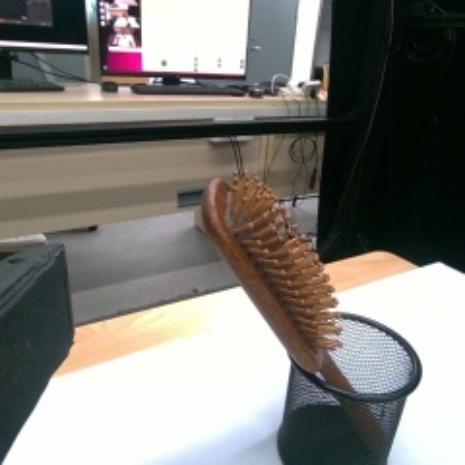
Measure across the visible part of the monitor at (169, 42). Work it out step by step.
Actual size: about 59.8 cm
Opposite edges: (99, 42), (247, 42)
Size in pixels = 247 - 99 = 148 px
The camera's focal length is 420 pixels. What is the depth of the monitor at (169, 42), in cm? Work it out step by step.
Depth = focal length * actual size / size in pixels = 420 * 59.8 / 148 = 169.7 cm
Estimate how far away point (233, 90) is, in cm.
168.6
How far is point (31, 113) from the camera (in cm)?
118.2
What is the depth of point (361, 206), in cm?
151.2
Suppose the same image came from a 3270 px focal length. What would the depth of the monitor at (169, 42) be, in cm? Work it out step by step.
Depth = focal length * actual size / size in pixels = 3270 * 59.8 / 148 = 1321.3 cm
